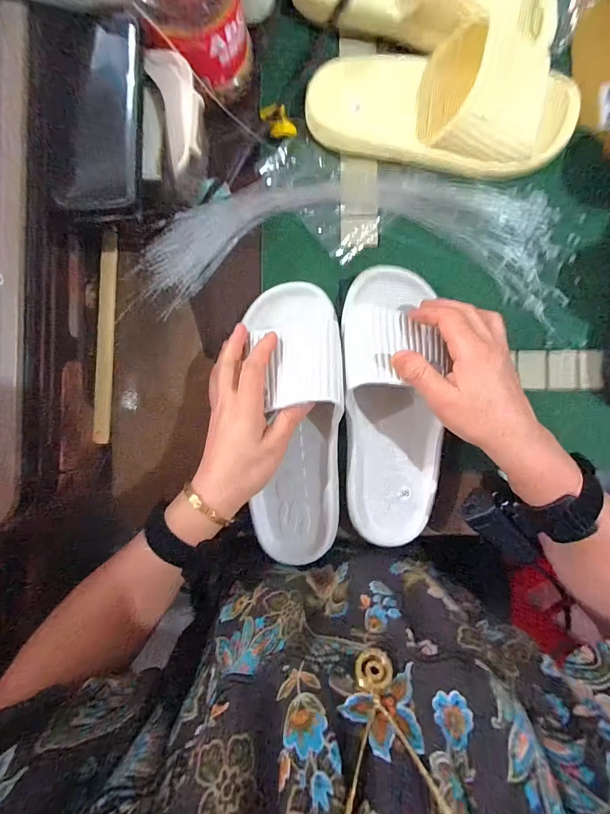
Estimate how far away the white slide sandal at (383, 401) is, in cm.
33.8
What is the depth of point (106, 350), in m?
0.379
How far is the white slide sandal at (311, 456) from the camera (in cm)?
34.0
